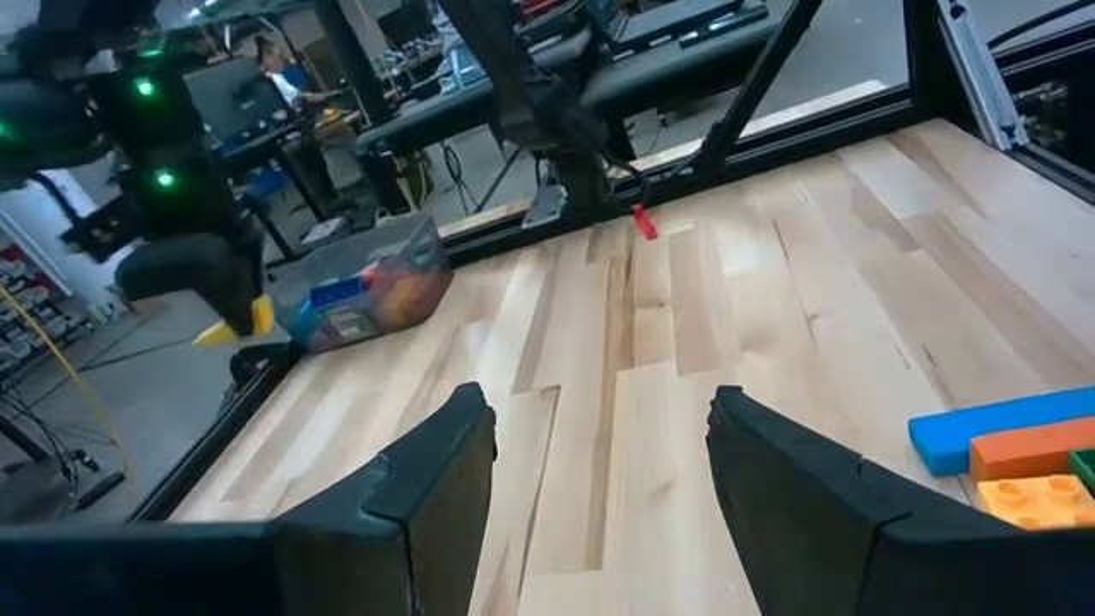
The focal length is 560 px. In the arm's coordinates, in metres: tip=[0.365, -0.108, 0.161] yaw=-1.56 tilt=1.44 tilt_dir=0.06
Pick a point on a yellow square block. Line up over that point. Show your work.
Yellow square block: at (1035, 503)
Spot straight below the gripper: below the picture
Error right in the picture: about 0.131 m
Error up in the picture: about 0.061 m
Picture right, in the arm's axes = (cos(yaw), sin(yaw)) = (cos(-1.56), sin(-1.56)) = (0.011, -1.000)
Picture up, in the arm's axes = (-sin(yaw), cos(yaw)) = (1.000, 0.011)
Move = error right * picture right + error up * picture up = 0.131 * (0.011, -1.000) + 0.061 * (1.000, 0.011) = (0.062, -0.130) m
New position = tip + move = (0.365, -0.108) + (0.062, -0.130) = (0.427, -0.238) m
Length of the move = sqrt(0.062^2 + (-0.130)^2) = 0.144 m
Lined up before the move (within 0.02 m)? 0.144 >= 0.02, so no
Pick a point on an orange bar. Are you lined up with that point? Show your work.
Orange bar: at (1013, 454)
Spot straight below the gripper: below the picture
Error right in the picture: about 0.136 m
Error up in the picture: about 0.081 m
Picture right, in the arm's axes = (cos(yaw), sin(yaw)) = (cos(-1.56), sin(-1.56)) = (0.011, -1.000)
Picture up, in the arm's axes = (-sin(yaw), cos(yaw)) = (1.000, 0.011)
Move = error right * picture right + error up * picture up = 0.136 * (0.011, -1.000) + 0.081 * (1.000, 0.011) = (0.082, -0.135) m
New position = tip + move = (0.365, -0.108) + (0.082, -0.135) = (0.447, -0.243) m
Length of the move = sqrt(0.082^2 + (-0.135)^2) = 0.158 m
Lined up (within 0.02 m)? 0.158 >= 0.02, so no
